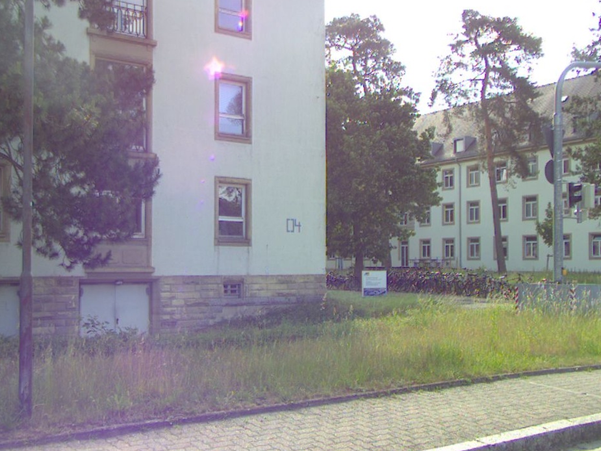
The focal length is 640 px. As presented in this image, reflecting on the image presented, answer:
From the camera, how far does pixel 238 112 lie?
22.5 metres

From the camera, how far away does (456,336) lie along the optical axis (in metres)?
9.65

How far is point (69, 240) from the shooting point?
12.4m

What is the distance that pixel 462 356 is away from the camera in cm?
881

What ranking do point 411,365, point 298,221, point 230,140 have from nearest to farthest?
point 411,365 → point 230,140 → point 298,221

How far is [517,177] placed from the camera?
64.2 meters

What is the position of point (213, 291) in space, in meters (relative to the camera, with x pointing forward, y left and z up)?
(21.37, 2.96, -2.13)

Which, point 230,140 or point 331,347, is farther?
point 230,140

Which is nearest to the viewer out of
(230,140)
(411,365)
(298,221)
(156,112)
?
(411,365)

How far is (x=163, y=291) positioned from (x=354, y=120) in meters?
27.8

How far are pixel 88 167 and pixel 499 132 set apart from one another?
47.9 m

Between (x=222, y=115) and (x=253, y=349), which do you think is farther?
(x=222, y=115)

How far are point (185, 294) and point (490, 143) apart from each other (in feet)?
127

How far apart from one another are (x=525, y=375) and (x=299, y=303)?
575 inches

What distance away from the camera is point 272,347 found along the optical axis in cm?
923

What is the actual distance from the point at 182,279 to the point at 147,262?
1.44m

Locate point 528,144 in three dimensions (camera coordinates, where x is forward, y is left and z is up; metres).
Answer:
(52.18, -16.76, 5.80)

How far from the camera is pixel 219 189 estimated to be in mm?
25317

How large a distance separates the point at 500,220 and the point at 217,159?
4877 centimetres

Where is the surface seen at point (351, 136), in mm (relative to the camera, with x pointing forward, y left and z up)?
(36351, -2621, 4704)

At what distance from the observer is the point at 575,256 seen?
5992 centimetres

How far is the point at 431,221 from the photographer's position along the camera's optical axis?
7158 cm

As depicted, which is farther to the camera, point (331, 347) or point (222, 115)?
point (222, 115)
